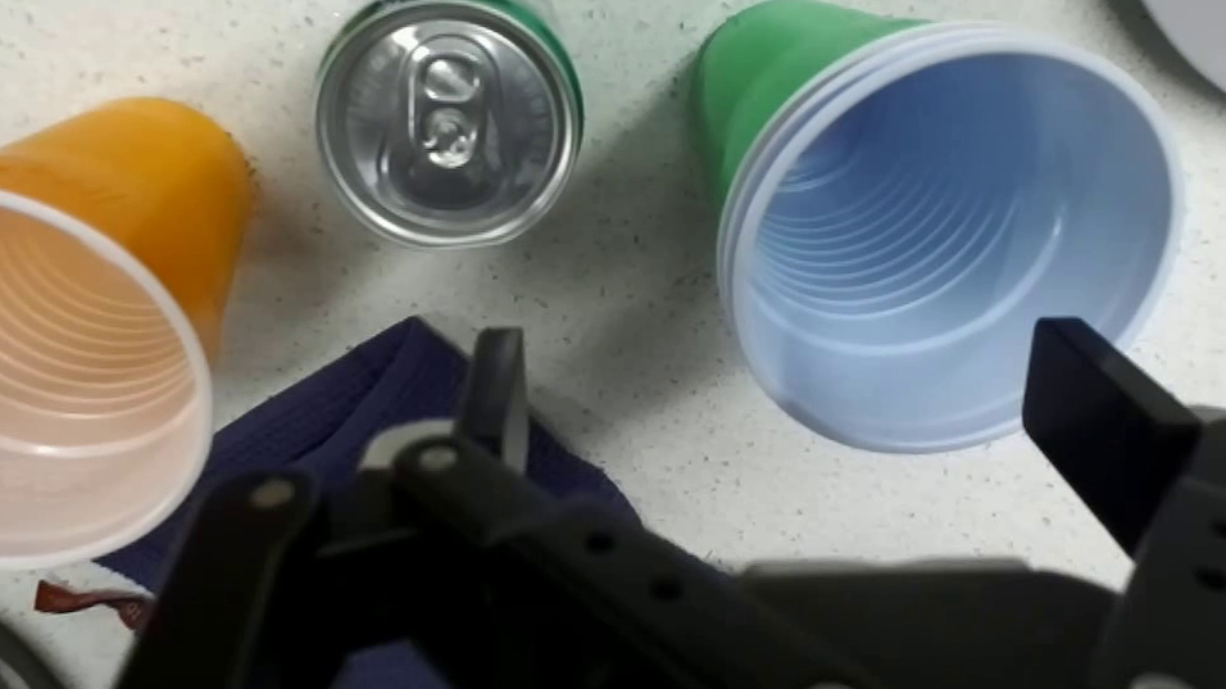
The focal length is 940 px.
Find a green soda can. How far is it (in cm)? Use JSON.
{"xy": [446, 113], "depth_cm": 19.1}
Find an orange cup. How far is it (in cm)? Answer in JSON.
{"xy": [3, 286], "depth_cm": 25.6}
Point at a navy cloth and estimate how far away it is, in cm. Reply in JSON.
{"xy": [390, 385], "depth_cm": 31.9}
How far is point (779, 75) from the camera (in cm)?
20.5
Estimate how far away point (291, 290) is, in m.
0.313
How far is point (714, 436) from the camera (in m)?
0.360
